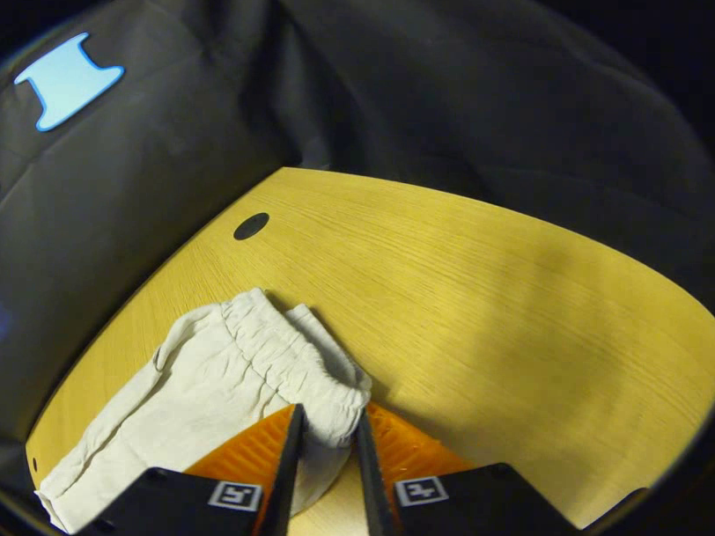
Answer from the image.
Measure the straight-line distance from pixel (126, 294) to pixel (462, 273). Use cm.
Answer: 47.2 centimetres
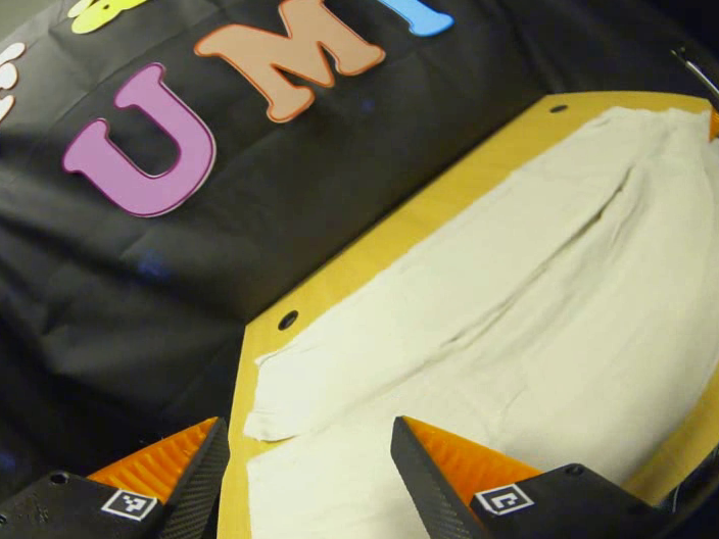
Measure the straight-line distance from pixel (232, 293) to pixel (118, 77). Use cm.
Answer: 61.5 centimetres
